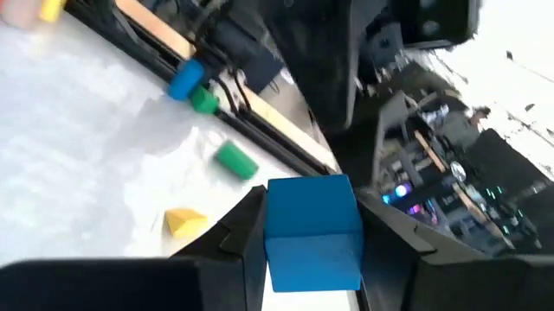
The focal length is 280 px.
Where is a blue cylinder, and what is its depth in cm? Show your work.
Location: (187, 78)
Endpoints: (171, 97), (200, 63)
Apparent size = √((200 - 171)² + (97 - 63)²) = 45 px
Real size ≈ 6.8 cm
Distance from the camera = focal length × real size / apparent size = 280 × 6.8 / 45 = 42.3 cm
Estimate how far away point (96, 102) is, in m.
0.323
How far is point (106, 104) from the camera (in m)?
0.331
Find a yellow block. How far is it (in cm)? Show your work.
Location: (185, 220)
Endpoints: (167, 223), (204, 223)
Apparent size = 204 - 167 = 37 px
Real size ≈ 3.7 cm
Distance from the camera = focal length × real size / apparent size = 280 × 3.7 / 37 = 28.0 cm
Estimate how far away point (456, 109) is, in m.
3.638
